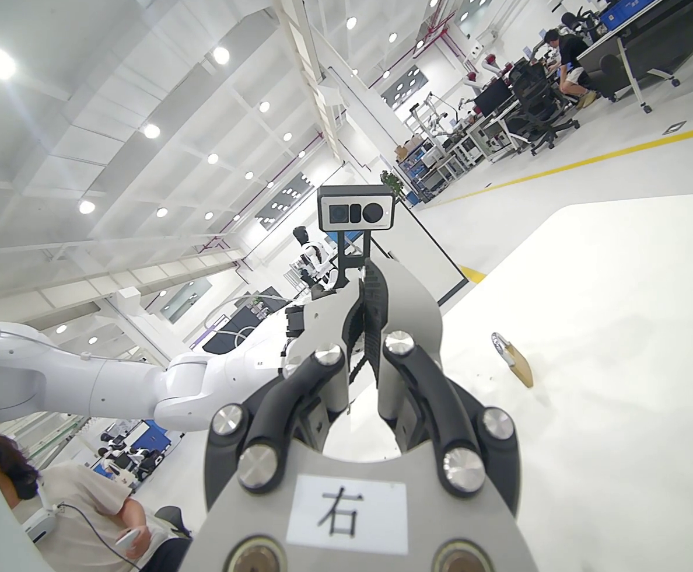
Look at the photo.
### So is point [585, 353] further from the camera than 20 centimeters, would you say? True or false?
true

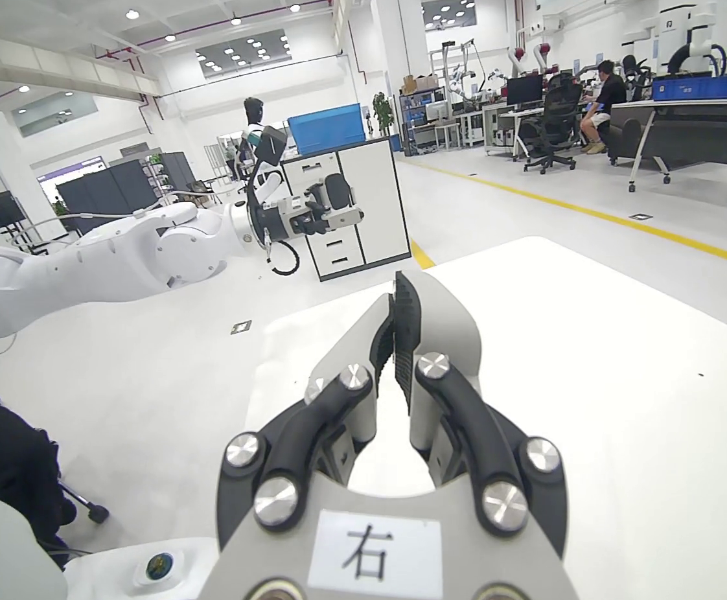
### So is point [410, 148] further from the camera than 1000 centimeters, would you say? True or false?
false

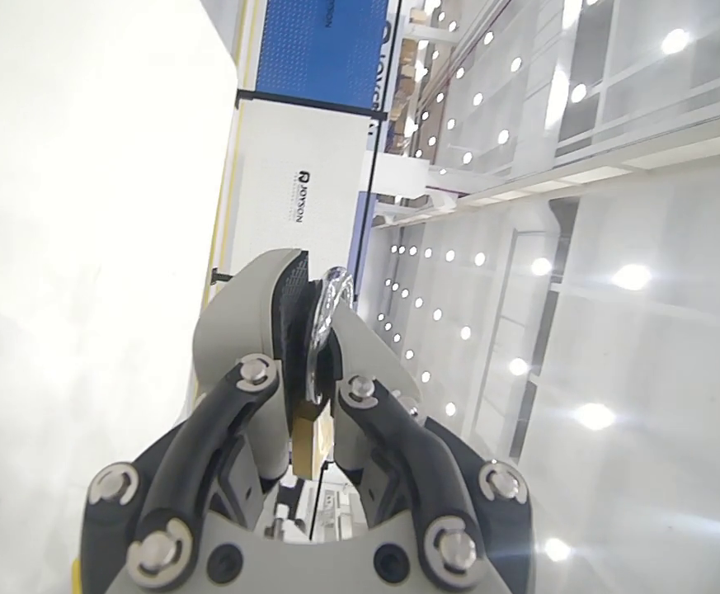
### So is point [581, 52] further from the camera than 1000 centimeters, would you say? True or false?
false

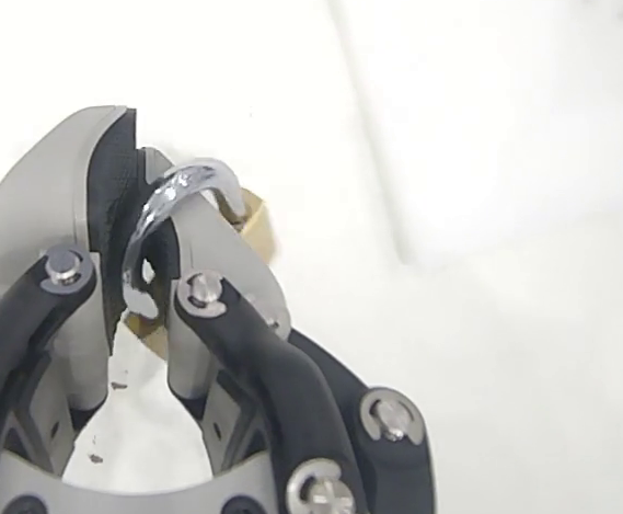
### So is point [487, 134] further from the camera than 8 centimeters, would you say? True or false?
true

